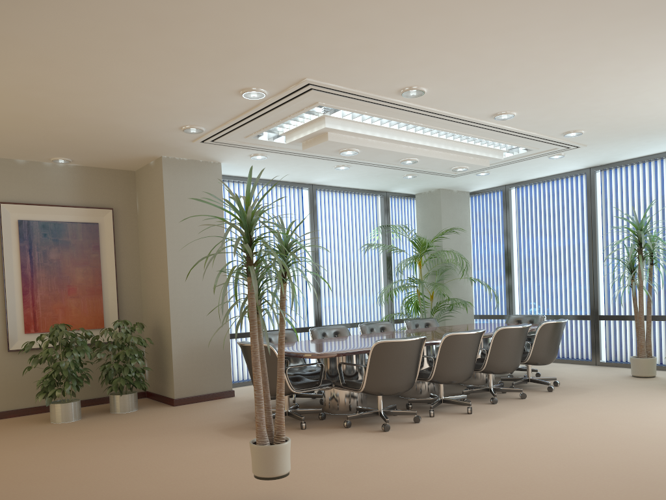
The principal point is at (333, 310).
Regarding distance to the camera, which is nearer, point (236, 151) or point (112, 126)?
point (112, 126)

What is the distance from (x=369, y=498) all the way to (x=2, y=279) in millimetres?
5363

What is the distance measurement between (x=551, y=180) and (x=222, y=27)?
7.12m

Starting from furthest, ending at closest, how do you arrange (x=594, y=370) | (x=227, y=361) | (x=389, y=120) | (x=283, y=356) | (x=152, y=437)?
(x=594, y=370) → (x=227, y=361) → (x=389, y=120) → (x=152, y=437) → (x=283, y=356)

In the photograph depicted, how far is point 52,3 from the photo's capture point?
3.33 metres

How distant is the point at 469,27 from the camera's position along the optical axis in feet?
12.7

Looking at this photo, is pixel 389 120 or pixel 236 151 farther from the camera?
pixel 236 151

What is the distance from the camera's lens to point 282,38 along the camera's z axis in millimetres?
3904

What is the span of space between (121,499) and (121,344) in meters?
3.48

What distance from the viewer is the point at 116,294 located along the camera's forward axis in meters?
7.45

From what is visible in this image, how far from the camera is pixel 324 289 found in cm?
945

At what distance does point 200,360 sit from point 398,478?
3946 millimetres

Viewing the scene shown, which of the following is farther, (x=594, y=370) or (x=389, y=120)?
(x=594, y=370)

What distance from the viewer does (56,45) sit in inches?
152

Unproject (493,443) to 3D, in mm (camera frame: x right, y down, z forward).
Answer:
(1332, 1090, 4744)

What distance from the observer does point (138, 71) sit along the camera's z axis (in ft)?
14.3

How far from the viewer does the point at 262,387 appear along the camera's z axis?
3.45 meters

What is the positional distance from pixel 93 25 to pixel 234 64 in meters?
1.05

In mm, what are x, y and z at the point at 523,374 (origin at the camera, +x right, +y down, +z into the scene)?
(2772, 916, 8357)

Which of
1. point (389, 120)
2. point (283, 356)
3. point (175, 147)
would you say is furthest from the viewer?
point (175, 147)

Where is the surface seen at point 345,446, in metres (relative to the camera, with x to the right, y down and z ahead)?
(0.10, 1.14, 4.84)

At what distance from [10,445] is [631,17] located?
20.2 feet

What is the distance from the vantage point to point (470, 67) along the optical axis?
4568 millimetres
